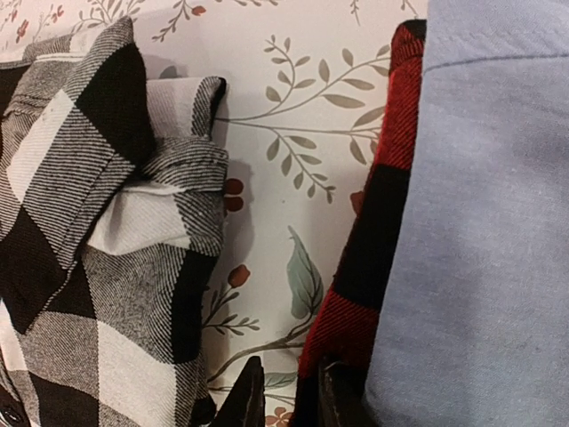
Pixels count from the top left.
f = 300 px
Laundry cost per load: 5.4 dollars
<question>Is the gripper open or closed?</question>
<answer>The gripper looks closed or nearly closed.</answer>
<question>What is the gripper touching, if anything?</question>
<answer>Possibly the red-and-black checked fabric</answer>
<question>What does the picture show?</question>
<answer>Folded garments, one black-and-white checked, one red-and-black checked and one light blue, lie on a surface with a leafy floral print, with dark gripper tips at the bottom edge.</answer>
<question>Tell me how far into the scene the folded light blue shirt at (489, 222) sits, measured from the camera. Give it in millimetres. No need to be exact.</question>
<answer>50</answer>
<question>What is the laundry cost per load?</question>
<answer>5.4 dollars</answer>
